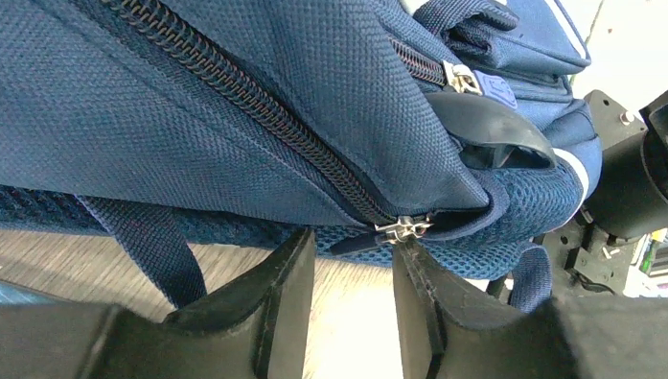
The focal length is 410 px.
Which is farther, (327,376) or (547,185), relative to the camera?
(327,376)

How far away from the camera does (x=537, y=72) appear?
0.193 meters

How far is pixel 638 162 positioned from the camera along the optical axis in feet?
0.768

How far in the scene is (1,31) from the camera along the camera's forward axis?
67mm

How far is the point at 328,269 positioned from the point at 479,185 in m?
0.126

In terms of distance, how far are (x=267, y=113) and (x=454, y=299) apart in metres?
0.055

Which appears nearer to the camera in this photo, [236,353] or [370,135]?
[236,353]

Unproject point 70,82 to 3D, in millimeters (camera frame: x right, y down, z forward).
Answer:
(-45, -18, 74)

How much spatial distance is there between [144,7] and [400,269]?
0.089 metres

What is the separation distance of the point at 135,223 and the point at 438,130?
0.076m

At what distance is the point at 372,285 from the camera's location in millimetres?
230

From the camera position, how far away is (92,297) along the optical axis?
193 mm

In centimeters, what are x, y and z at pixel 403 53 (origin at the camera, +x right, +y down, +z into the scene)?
(1.9, -3.7, 11.3)

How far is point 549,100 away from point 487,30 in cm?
6.4

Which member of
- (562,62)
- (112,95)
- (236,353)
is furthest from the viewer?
(562,62)

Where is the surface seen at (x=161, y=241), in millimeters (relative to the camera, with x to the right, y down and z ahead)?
(-43, 13, 107)

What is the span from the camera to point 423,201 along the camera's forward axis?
0.111 meters

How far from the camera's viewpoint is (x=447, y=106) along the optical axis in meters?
0.111

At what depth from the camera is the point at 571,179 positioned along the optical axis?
14.7cm

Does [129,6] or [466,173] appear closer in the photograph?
[129,6]

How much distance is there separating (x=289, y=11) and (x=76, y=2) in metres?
0.034

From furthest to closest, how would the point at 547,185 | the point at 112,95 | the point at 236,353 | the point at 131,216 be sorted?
the point at 547,185
the point at 131,216
the point at 112,95
the point at 236,353

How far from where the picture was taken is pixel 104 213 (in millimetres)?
100
